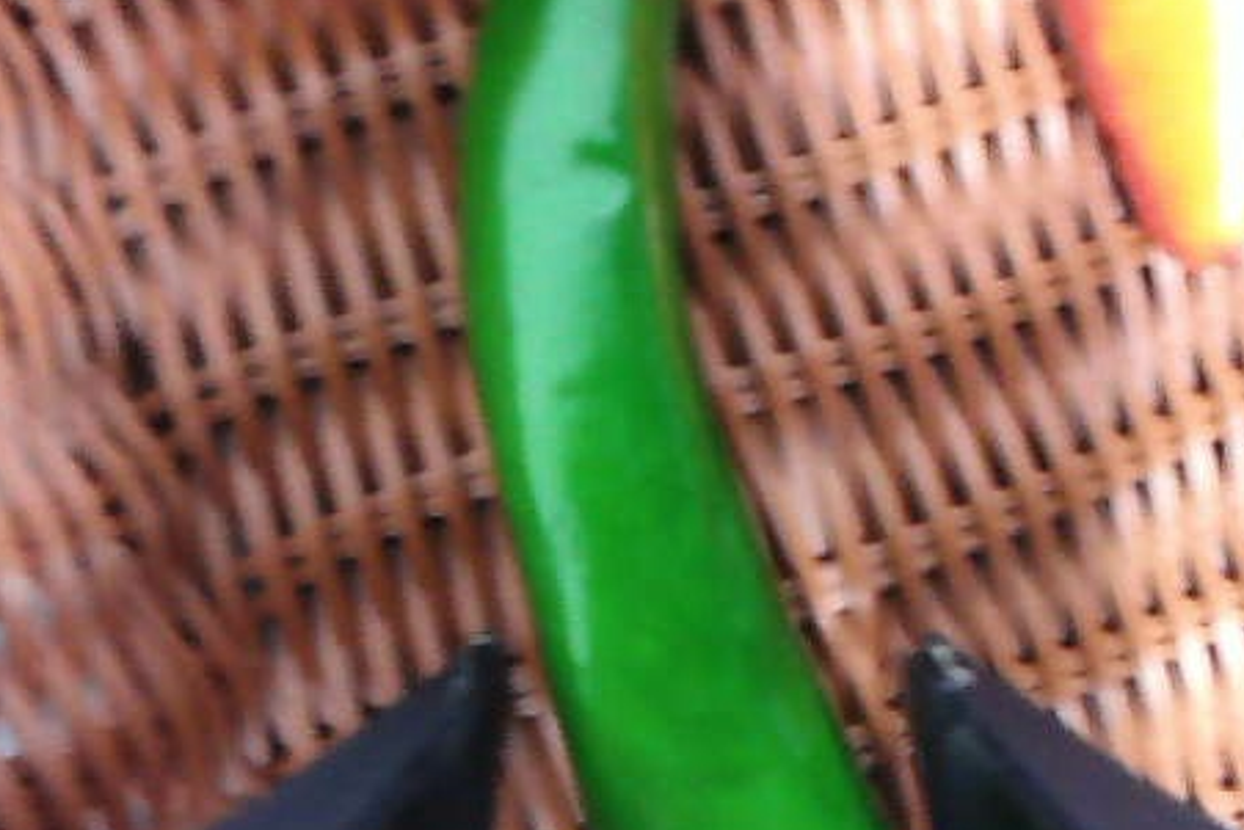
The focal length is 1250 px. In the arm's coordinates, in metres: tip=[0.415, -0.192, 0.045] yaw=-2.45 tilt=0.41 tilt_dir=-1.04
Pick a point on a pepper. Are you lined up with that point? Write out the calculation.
Pepper: at (638, 481)
Spot straight below the gripper: (720, 726)
Error right in the image ≈ -0.008 m
Error up in the image ≈ 0.025 m
Image right, in the arm's axes = (cos(yaw), sin(yaw)) = (cos(-2.45), sin(-2.45)) = (-0.770, -0.638)
Image up, in the arm's axes = (-sin(yaw), cos(yaw)) = (0.638, -0.770)
Move = error right · image right + error up · image up = -0.008 · (-0.770, -0.638) + 0.025 · (0.638, -0.770) = (0.022, -0.014) m
Goal = tip + move = (0.415, -0.192) + (0.022, -0.014) = (0.437, -0.206) m
Length of the move = √(0.022² + (-0.014)²) = 0.026 m
Lined up (within 0.02 m)? 0.026 ≥ 0.02, so no
